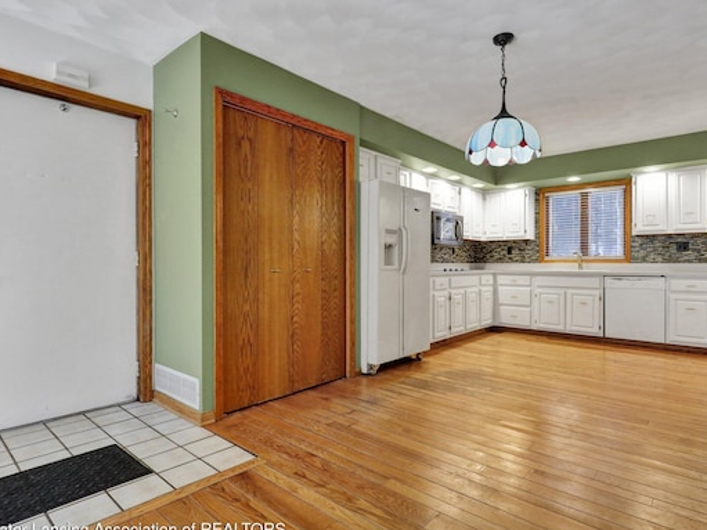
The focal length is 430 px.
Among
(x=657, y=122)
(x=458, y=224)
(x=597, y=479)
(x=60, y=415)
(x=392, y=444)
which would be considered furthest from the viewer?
(x=458, y=224)

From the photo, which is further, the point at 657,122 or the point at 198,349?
the point at 657,122

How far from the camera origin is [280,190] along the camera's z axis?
3.29 meters

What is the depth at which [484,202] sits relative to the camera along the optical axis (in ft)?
21.7

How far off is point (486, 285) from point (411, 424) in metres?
3.64

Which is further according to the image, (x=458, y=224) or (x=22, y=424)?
(x=458, y=224)

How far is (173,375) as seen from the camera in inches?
119

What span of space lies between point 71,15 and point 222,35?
86cm

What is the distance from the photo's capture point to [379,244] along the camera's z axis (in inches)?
153

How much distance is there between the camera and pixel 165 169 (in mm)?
3105

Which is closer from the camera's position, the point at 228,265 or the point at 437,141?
the point at 228,265

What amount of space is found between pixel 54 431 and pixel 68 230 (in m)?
1.27

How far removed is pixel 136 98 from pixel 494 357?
402 centimetres

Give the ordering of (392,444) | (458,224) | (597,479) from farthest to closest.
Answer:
(458,224), (392,444), (597,479)

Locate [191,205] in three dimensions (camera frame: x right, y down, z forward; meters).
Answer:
(-1.06, -0.39, 2.85)

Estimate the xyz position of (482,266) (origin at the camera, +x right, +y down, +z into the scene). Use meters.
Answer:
(2.14, 0.02, 6.94)

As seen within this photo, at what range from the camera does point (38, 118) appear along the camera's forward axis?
9.17 feet

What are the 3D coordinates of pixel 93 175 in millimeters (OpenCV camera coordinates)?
(-1793, -623, 3017)

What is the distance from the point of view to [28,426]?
276 cm

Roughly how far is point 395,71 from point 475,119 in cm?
142

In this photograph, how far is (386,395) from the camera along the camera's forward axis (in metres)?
3.30

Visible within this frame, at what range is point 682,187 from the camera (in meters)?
4.94

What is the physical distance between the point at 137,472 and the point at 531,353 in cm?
395
